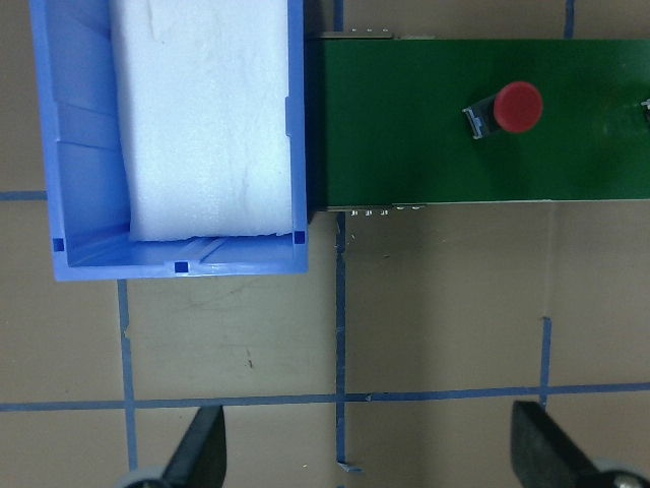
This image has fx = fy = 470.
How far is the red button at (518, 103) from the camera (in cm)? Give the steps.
Physical size ≈ 3.9 cm
Edges: (518, 81), (518, 132)
Size in the image = 132 - 81 = 51 px
Depth = focal length · physical size / size in the image = 470 · 3.9 / 51 = 35.9 cm
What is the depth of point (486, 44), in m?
0.423
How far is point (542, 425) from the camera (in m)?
0.126
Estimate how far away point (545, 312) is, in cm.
54.1
